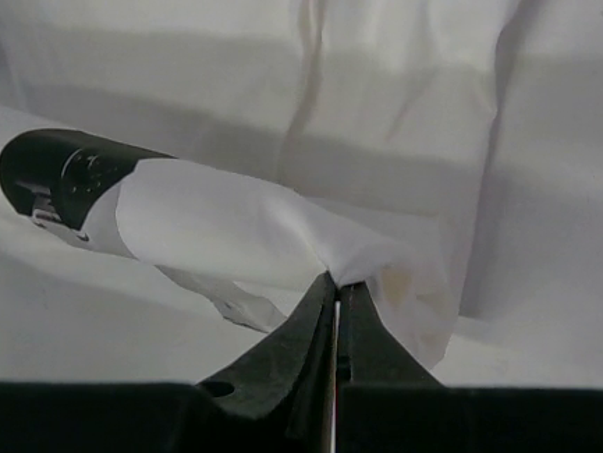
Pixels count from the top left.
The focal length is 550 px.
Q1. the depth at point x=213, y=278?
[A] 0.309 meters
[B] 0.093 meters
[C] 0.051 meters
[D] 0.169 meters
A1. D

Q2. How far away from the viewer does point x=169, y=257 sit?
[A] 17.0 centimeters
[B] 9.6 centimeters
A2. A

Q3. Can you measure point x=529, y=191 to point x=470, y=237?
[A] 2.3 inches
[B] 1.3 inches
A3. B

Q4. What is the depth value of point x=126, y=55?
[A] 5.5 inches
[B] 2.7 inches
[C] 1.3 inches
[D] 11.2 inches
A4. D

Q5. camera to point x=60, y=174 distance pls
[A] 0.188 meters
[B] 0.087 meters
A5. A

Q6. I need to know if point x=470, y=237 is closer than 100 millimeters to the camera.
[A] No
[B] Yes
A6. A

